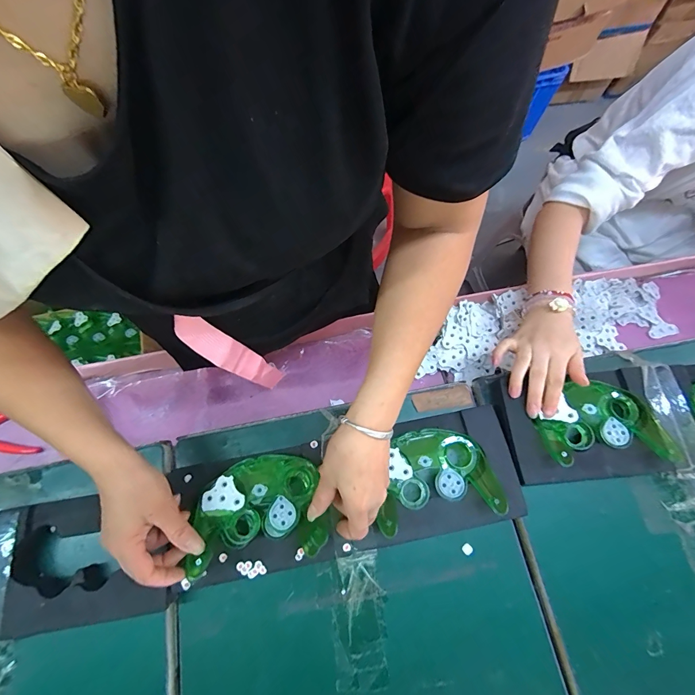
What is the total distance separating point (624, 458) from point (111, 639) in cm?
61.7

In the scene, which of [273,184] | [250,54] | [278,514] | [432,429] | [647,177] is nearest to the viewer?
[250,54]

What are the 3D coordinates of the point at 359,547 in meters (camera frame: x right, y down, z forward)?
(0.013, 0.216, 0.374)

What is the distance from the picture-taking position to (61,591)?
0.37 meters

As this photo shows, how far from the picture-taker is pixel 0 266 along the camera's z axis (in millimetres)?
171

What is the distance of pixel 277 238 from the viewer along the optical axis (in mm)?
204

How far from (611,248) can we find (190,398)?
2.770 feet

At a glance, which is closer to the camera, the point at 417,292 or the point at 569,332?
the point at 417,292

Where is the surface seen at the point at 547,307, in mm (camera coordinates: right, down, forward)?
(275, -55, 475)

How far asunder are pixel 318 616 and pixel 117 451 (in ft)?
0.91

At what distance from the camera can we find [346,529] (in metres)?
0.35

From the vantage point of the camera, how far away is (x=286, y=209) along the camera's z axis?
18.6cm

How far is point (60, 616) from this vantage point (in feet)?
1.15

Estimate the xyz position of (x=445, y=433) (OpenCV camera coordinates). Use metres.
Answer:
(0.120, 0.105, 0.422)

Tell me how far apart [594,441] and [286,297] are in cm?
39.4

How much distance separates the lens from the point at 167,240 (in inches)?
7.21

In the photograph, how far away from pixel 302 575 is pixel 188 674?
14.9 cm

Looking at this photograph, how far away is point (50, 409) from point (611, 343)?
739 millimetres

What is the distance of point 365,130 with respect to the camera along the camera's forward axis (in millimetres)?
157

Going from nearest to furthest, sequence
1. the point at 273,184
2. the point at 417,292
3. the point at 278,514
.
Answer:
the point at 273,184
the point at 417,292
the point at 278,514

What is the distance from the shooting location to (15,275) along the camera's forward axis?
177 mm

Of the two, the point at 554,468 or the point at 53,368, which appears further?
the point at 554,468

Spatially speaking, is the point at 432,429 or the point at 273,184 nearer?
the point at 273,184
